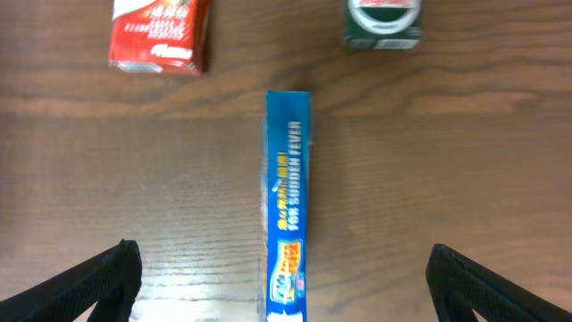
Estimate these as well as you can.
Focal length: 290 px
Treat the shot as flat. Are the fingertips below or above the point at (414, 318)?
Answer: above
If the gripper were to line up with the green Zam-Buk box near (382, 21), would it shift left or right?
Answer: right
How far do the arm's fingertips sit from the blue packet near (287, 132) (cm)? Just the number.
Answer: 7.9
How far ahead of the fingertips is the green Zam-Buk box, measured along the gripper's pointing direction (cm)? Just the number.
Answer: 19.3
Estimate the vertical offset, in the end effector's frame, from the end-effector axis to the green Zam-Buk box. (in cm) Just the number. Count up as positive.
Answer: +7.7
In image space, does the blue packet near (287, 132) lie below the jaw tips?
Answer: no
